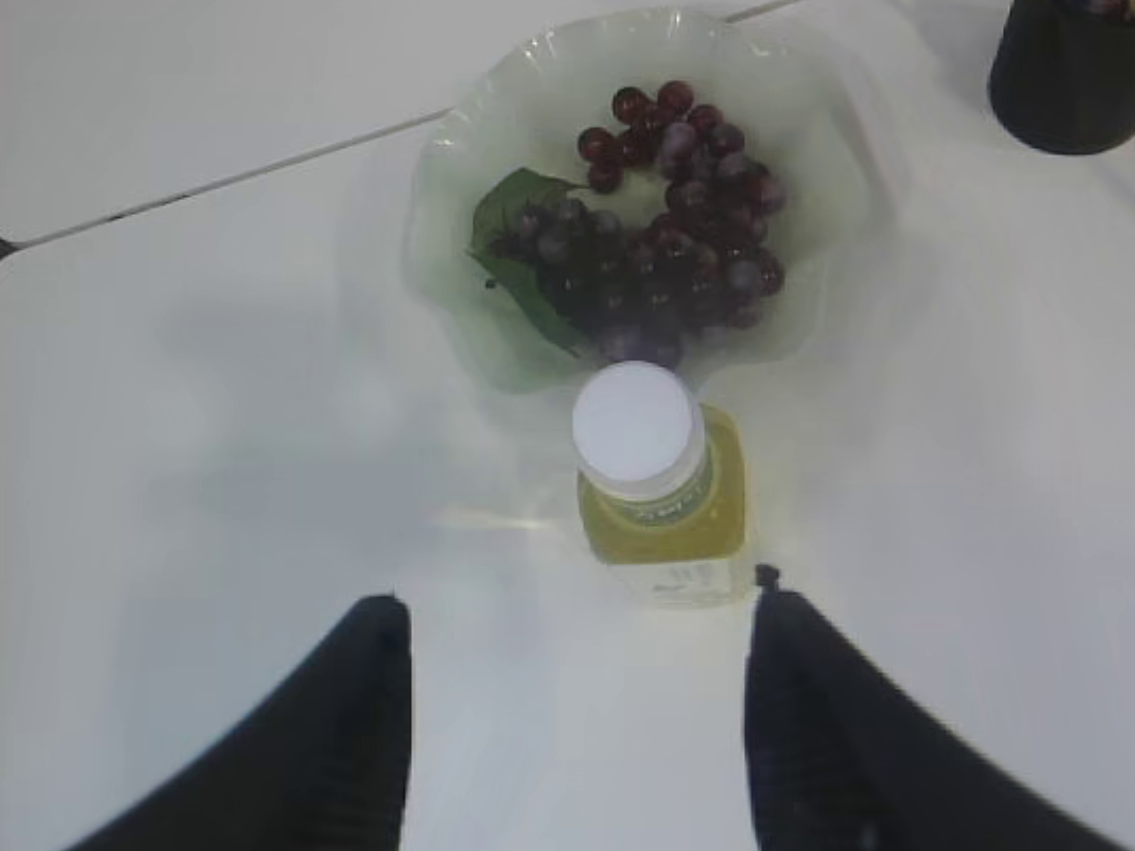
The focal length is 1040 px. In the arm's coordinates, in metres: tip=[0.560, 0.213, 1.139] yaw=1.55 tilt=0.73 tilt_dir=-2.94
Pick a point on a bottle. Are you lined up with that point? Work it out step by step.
Bottle: at (662, 459)
Where the gripper would land if lowered vertically: (727, 748)
Gap right in the image ≈ -0.006 m
Gap up in the image ≈ 0.075 m
Image right, in the arm's axes = (cos(yaw), sin(yaw)) = (cos(1.55), sin(1.55)) = (0.021, 1.000)
Image up, in the arm's axes = (-sin(yaw), cos(yaw)) = (-1.000, 0.021)
Move = gap right × image right + gap up × image up = -0.006 × (0.021, 1.000) + 0.075 × (-1.000, 0.021) = (-0.075, -0.004) m
Target = tip + move = (0.560, 0.213) + (-0.075, -0.004) = (0.485, 0.209) m
Length of the move = √((-0.075)² + (-0.004)²) = 0.075 m
Lined up (within 0.02 m)? 0.075 ≥ 0.02, so no
